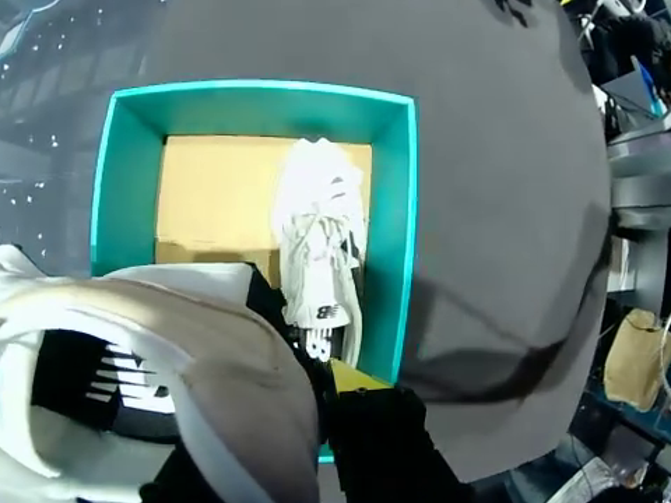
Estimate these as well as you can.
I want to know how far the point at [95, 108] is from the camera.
31.5cm or so.
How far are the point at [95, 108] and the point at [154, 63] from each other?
approx 12.1cm
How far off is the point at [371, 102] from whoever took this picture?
Roughly 25.1cm.
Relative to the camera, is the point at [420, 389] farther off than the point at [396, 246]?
yes
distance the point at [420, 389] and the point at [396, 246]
Around 26.9cm.
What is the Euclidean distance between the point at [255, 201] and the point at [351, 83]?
I get 21.7cm.
